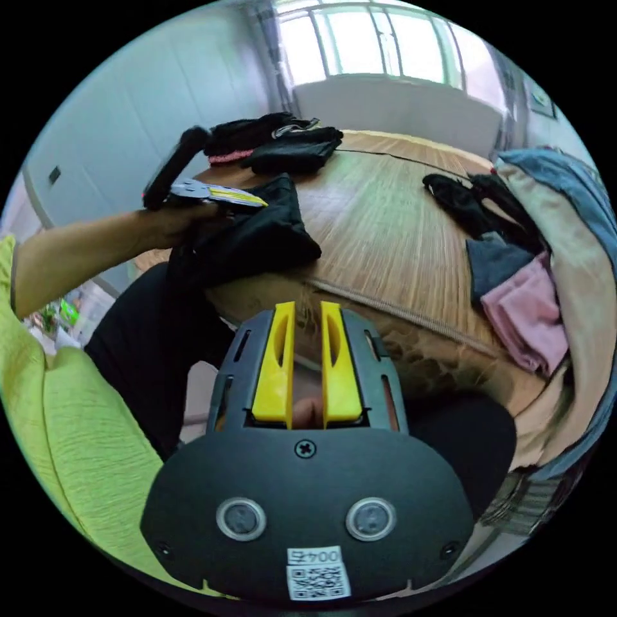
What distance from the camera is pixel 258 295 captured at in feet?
1.018

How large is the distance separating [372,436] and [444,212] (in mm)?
508

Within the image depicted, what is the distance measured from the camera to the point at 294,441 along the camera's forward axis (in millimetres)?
46

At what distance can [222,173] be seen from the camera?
707 millimetres

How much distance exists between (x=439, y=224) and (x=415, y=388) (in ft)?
1.109

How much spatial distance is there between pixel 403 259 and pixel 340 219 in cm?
15.6

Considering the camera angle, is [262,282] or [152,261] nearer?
[262,282]

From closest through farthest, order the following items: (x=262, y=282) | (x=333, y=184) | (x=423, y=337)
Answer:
(x=423, y=337) < (x=262, y=282) < (x=333, y=184)

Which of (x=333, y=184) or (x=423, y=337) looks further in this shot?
(x=333, y=184)

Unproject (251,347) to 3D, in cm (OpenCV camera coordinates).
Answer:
(-2.9, 1.6, 8.5)

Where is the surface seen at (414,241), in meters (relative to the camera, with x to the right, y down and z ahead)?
(0.192, -0.135, 0.282)

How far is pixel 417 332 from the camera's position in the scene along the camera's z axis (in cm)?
21.2

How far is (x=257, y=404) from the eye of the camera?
2.47 inches

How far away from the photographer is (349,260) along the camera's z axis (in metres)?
0.275

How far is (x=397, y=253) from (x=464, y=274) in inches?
4.95

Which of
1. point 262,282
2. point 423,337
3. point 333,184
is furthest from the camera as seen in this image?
point 333,184

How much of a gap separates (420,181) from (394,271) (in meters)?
0.455

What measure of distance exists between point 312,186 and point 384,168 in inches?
11.89

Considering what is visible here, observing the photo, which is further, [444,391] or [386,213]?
[386,213]

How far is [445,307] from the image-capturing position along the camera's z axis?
0.695 feet

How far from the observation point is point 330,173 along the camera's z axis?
482 millimetres

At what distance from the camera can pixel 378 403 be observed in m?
0.063

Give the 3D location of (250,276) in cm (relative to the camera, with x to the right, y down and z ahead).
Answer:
(-10.3, -6.7, 29.5)
